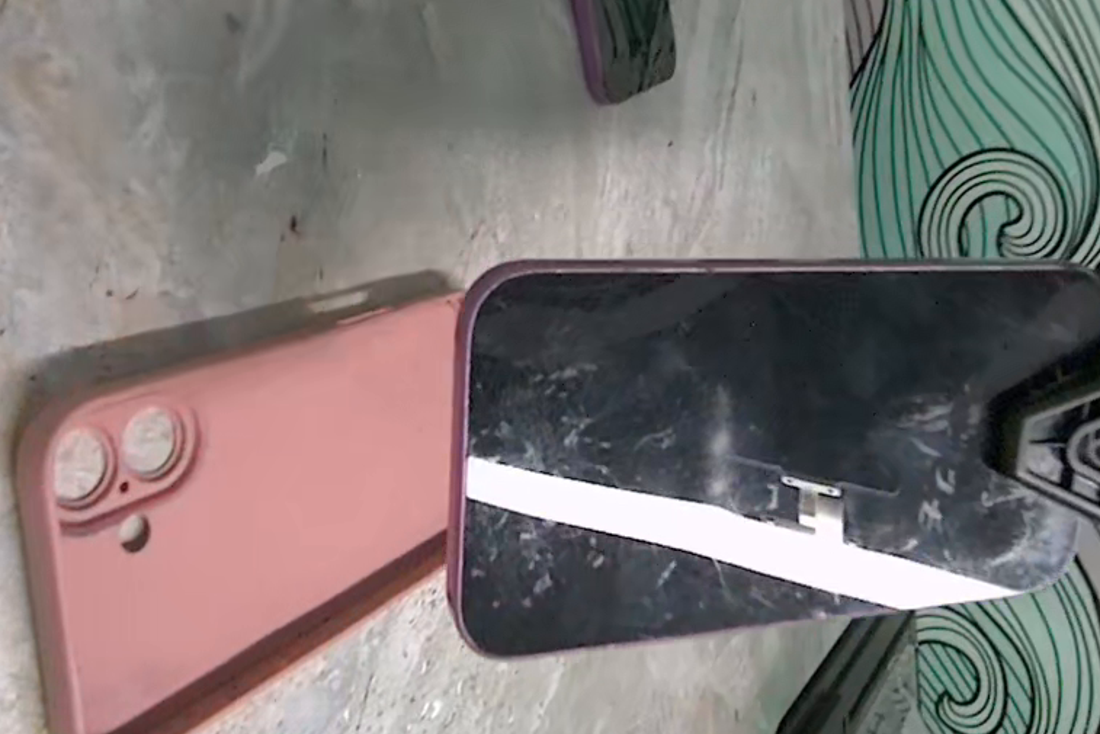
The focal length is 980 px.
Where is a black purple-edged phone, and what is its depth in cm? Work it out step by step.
Position in the image: (724, 428)
Endpoints: (778, 265), (778, 622)
Span in pixels = 622 - 265 = 357 px
True span ~ 6.8 cm
Depth = focal length * true span / span in pixels = 980 * 6.8 / 357 = 18.7 cm
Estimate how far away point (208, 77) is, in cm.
23.4
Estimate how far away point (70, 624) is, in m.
0.192
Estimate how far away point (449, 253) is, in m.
0.307
